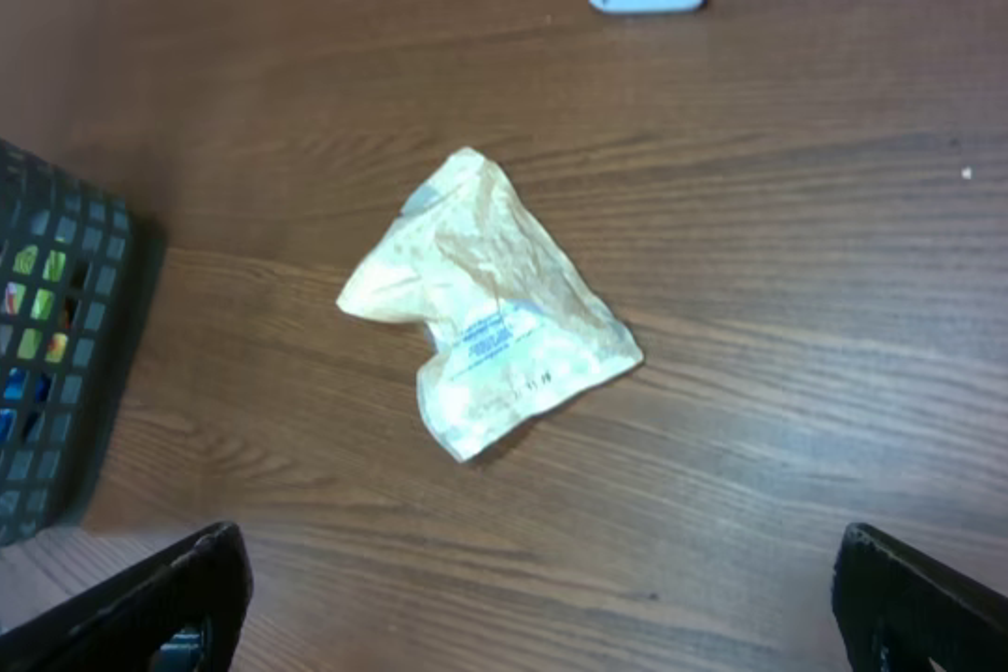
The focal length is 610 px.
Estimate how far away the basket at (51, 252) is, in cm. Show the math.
Real size ~ 32.9 cm
Opposite edges: (54, 167), (54, 521)
Size in pixels = 521 - 167 = 354 px
Depth = focal length * real size / size in pixels = 610 * 32.9 / 354 = 56.7 cm
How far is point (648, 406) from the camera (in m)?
0.364
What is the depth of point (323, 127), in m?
0.563
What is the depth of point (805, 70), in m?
0.365
